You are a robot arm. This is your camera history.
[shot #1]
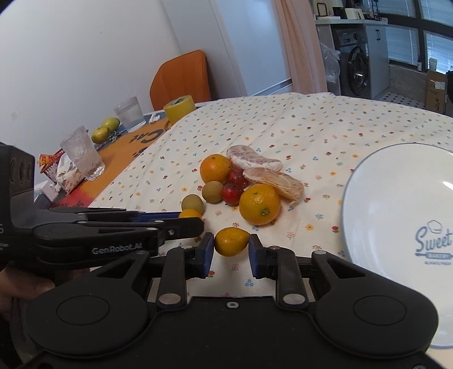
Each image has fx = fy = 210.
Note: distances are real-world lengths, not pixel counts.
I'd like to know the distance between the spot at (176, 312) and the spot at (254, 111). roughly 42.3 centimetres
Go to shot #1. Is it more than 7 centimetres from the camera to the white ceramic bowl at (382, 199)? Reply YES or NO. YES
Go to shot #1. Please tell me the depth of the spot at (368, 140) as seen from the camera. roughly 24.6 centimetres
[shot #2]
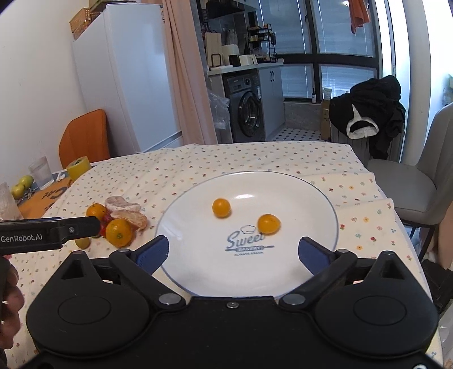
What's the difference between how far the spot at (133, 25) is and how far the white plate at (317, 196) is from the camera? roughly 51.5 centimetres
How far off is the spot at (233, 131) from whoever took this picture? roughly 169.5 centimetres
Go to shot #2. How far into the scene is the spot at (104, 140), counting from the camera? roughly 94.8 centimetres
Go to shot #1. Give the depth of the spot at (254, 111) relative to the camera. roughly 42.1 centimetres
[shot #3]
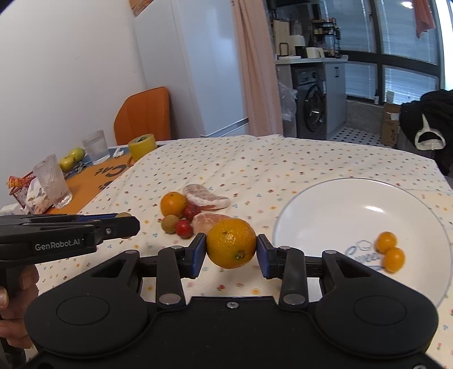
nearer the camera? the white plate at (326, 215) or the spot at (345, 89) the white plate at (326, 215)
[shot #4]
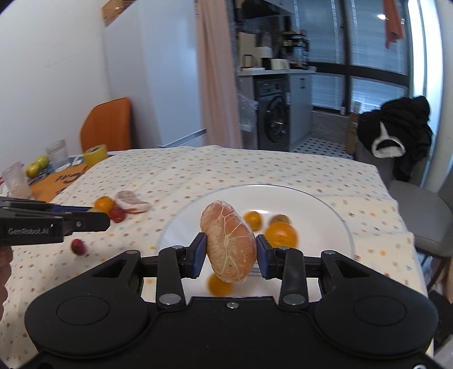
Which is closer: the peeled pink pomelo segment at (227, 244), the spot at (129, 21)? the peeled pink pomelo segment at (227, 244)
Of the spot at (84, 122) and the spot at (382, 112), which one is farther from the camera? the spot at (84, 122)
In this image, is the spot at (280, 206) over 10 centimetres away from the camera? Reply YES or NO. YES
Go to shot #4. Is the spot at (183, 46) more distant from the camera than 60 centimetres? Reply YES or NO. YES
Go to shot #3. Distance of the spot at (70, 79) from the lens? roughly 83.5 centimetres
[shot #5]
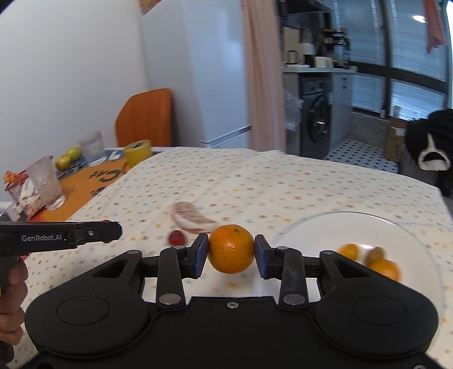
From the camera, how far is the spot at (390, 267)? roughly 15.6 centimetres
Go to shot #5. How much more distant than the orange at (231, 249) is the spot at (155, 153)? roughly 45.7 centimetres
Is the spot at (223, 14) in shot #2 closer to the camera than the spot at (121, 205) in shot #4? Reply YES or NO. NO
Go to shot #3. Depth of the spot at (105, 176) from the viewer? roughly 49.8 centimetres
